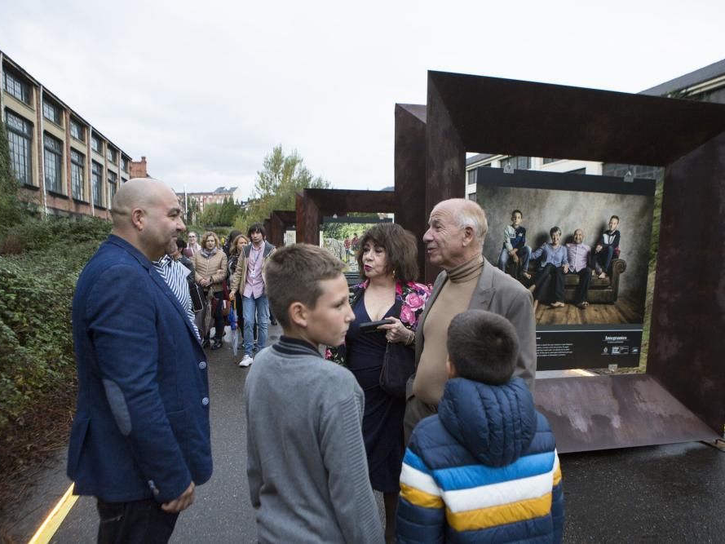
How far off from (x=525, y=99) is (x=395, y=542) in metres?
2.91

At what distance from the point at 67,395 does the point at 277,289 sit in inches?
178

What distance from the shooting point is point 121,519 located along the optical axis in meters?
1.64

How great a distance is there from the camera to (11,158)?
83.6 ft

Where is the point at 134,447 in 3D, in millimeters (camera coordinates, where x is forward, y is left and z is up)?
(1531, 720, -556)

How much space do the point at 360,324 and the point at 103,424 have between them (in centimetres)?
132

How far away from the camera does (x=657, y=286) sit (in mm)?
4187

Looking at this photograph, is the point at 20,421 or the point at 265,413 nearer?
the point at 265,413

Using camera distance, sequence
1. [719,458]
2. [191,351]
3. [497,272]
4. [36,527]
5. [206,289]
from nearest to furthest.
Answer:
[191,351], [497,272], [36,527], [719,458], [206,289]

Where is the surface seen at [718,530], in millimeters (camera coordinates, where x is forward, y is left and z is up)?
(2875, -2198, -1594)

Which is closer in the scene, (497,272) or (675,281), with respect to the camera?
(497,272)

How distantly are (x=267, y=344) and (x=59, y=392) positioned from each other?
264 centimetres

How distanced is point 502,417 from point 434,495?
33 cm

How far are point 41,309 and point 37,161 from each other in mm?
30145

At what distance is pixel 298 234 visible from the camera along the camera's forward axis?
29.6 feet

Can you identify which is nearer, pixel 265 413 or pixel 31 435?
pixel 265 413

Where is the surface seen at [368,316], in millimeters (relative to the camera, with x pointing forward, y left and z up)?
(2658, -34, -250)

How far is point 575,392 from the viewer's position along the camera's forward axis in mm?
4205

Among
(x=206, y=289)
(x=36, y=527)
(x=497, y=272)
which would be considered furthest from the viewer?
(x=206, y=289)

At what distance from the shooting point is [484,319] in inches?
61.2

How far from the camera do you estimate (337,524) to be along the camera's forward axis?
1413 mm

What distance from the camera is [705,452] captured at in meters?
3.95

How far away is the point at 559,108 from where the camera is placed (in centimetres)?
341
